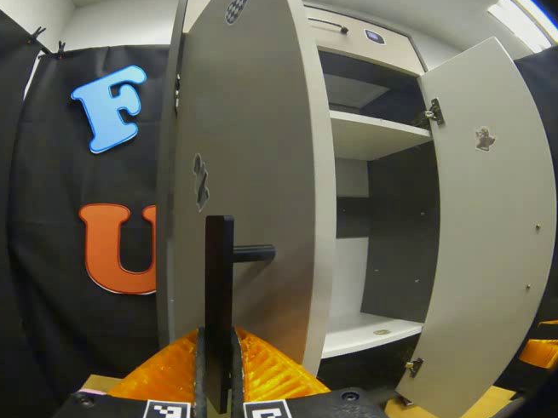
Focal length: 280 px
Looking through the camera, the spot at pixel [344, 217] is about 67.4 cm away.
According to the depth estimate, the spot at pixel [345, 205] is 67.3 cm from the camera.
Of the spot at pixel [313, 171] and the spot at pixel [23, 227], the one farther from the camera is the spot at pixel [23, 227].
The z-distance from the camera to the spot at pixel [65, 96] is 59.0 cm.
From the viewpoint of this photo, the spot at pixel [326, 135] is 12.9 cm away.
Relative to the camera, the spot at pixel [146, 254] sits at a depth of 65.4 cm.
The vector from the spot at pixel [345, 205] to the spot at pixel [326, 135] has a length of 56.4 cm.
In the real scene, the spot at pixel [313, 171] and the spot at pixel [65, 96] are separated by 91.7 cm, point to point.
